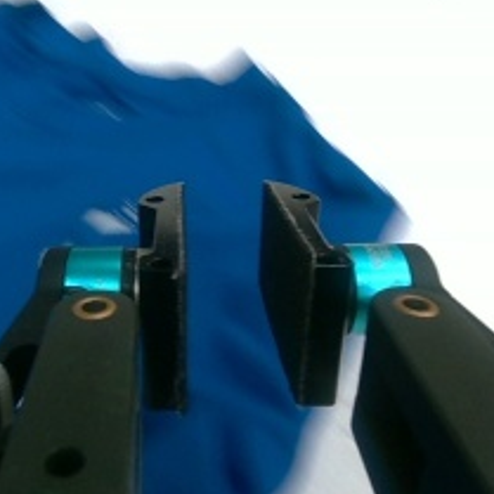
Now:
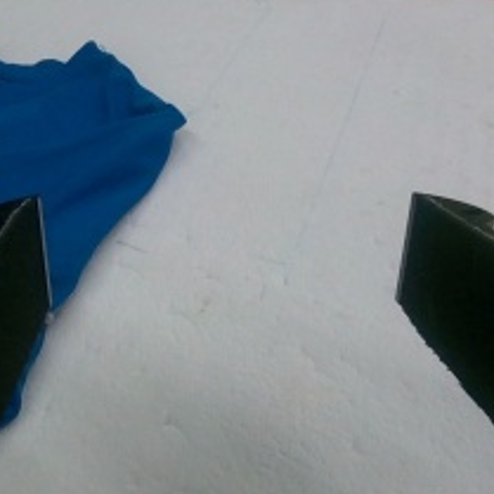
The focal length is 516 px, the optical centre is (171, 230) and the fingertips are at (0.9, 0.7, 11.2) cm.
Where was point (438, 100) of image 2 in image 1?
out of view
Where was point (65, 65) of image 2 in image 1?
[219, 89]
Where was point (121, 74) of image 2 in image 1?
[300, 121]
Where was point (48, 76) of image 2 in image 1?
[197, 104]
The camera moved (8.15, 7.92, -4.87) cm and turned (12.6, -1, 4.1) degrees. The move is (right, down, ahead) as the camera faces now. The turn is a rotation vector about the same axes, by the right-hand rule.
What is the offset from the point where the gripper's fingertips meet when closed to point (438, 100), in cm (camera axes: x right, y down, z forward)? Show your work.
Match in image 1: out of view, so can't triangulate
Depth by eye: about 24.9 cm
Right of the camera: about 13.0 cm
Down from the camera: about -6.4 cm
From the fingertips = (right, down, depth) - fingertips = (13.0, -6.4, 24.9) - (0.9, 0.7, 11.2) = (12.1, -7.1, 13.7) cm
Between the fingers? no
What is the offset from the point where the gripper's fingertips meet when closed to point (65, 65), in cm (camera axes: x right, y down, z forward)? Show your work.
Match in image 1: (219, 89)
Lens distortion: small
Without the rotation = (219, 89) rotated by (-12.6, 1, -4.1) degrees = (220, 202)
Parallax in x = 220 - 65 = 155 px
Pixels from centre = 220 - 171 = 49 px
Depth = (focal length * move right - pixels from centre * move ahead) / parallax = (516 * 8.15 - 49 * (-4.87)) / 155 = (4205.4 - (-238.63)) / 155 = 4444.03 / 155 = 28.7 cm
Right of the camera: about -6.0 cm
Down from the camera: about -9.3 cm
From the fingertips = (right, down, depth) - fingertips = (-6.0, -9.3, 28.7) - (0.9, 0.7, 11.2) = (-6.9, -10.0, 17.5) cm
Between the fingers? no
